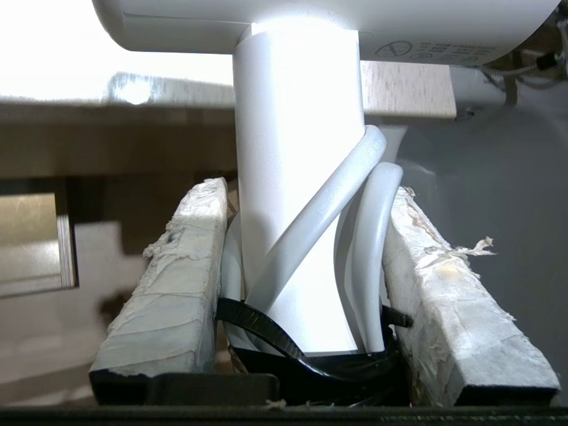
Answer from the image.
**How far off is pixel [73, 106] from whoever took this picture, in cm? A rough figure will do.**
22

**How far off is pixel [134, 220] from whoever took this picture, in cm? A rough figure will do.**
76

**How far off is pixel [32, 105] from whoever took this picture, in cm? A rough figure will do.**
21

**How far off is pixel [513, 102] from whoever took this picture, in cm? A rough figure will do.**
85

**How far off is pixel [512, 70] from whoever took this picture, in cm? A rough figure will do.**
76

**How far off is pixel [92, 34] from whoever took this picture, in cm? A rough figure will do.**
22

